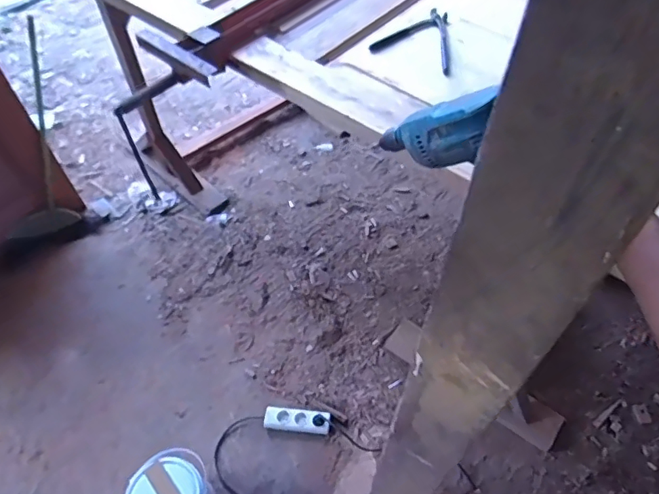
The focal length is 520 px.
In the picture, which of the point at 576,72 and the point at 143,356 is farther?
the point at 143,356

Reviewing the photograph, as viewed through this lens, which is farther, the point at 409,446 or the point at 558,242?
the point at 409,446

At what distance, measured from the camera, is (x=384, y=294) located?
1.70 meters

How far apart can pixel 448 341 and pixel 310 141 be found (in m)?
1.73

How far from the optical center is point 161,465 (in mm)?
1267

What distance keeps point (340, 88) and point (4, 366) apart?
1383 mm

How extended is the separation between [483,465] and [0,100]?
5.784 ft

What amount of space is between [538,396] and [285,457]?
753mm

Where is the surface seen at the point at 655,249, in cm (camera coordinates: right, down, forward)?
(31.0, 0.3, 47.3)

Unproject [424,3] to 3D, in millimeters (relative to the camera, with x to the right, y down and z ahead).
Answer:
(215, -543, 1166)

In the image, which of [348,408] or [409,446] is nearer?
[409,446]

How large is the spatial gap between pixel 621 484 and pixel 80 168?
2.17 metres

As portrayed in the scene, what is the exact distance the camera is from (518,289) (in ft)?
1.38

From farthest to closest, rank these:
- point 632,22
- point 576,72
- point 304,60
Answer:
1. point 304,60
2. point 576,72
3. point 632,22

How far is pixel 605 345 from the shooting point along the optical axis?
154.6cm

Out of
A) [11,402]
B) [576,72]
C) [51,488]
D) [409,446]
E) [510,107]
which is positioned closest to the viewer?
[576,72]

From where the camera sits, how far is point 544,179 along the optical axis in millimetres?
336

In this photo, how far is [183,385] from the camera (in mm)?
1600

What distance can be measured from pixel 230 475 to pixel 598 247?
1.33 m

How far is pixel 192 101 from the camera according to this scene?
233.6 centimetres

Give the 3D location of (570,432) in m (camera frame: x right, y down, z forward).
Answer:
(0.687, 0.528, 1.414)

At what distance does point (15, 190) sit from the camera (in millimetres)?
1745

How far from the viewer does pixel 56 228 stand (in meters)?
1.85
